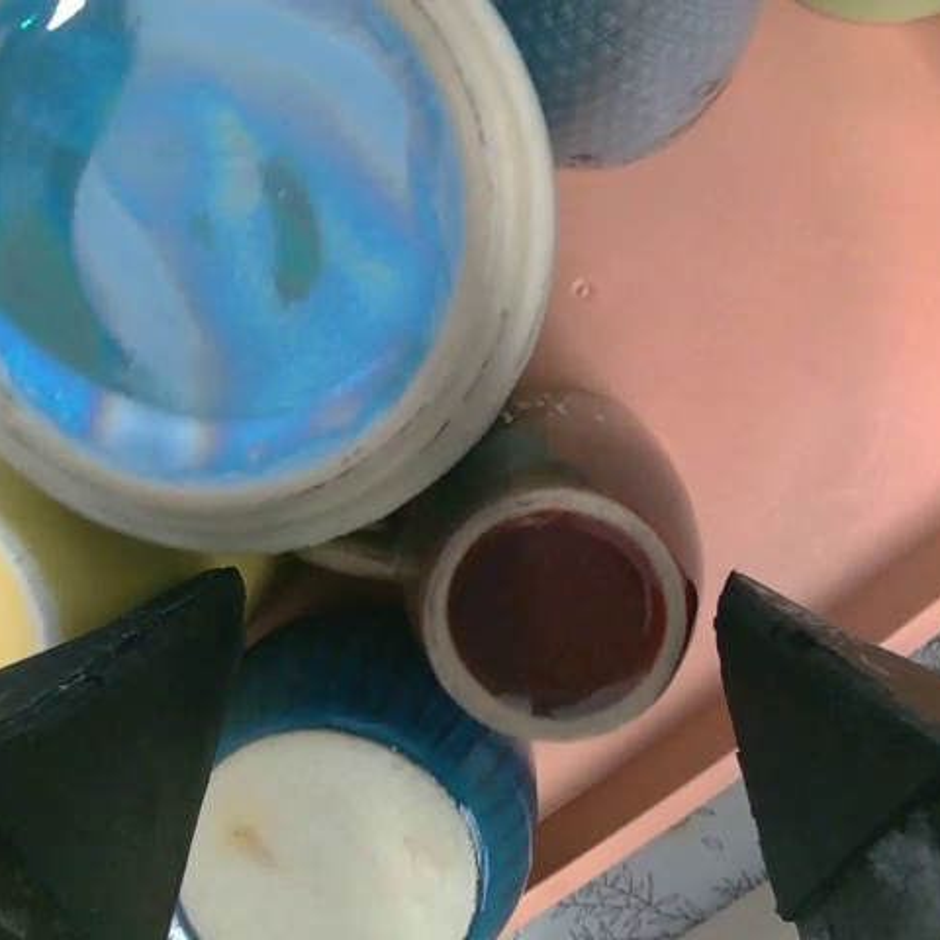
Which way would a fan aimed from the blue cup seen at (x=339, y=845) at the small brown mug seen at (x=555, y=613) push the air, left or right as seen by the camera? right
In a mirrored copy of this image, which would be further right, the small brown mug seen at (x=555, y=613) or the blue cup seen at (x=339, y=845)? the blue cup
